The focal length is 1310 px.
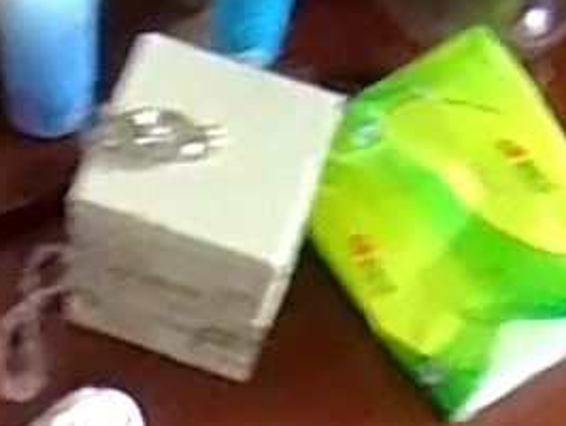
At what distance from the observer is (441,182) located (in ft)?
1.766

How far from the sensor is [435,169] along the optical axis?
539 mm

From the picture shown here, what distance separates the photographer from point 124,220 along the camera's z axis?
0.474 meters

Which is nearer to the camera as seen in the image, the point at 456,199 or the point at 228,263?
the point at 228,263

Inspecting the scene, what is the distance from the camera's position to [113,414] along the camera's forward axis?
521 mm

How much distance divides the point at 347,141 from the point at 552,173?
0.084m

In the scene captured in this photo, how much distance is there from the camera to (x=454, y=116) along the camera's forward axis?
55.6cm

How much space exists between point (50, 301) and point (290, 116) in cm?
14.0

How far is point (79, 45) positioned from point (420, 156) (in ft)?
0.495

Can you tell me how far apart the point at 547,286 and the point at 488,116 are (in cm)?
7.8

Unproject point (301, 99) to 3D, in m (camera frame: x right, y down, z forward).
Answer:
(0.007, -0.044, 0.507)

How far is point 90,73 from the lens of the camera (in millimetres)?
571

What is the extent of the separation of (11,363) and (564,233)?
23.3cm

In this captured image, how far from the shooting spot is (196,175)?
1.578 ft

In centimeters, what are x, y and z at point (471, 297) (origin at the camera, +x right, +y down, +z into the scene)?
(7.6, 3.4, 53.5)

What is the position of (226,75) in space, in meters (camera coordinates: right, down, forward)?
(-0.021, -0.052, 0.496)

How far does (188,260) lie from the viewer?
480 mm

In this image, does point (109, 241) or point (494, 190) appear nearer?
point (109, 241)

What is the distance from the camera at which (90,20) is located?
1.788ft

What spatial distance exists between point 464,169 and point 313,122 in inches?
2.79

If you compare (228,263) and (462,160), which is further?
(462,160)
